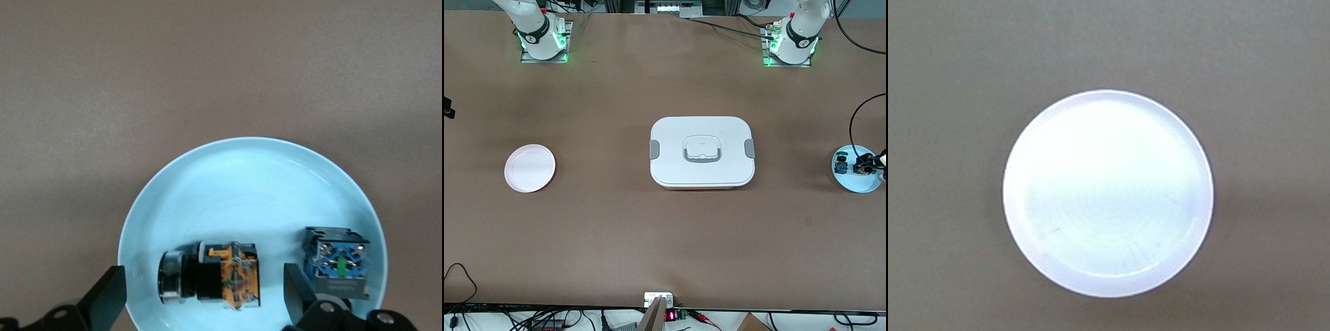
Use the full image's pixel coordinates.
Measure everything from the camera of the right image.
Input: Any idea how wide the pink plate at (1109, 192) is?
Output: Roughly 18 centimetres
Input: How far from the camera would you say the pink plate at (1109, 192) is?
Output: Roughly 55 centimetres
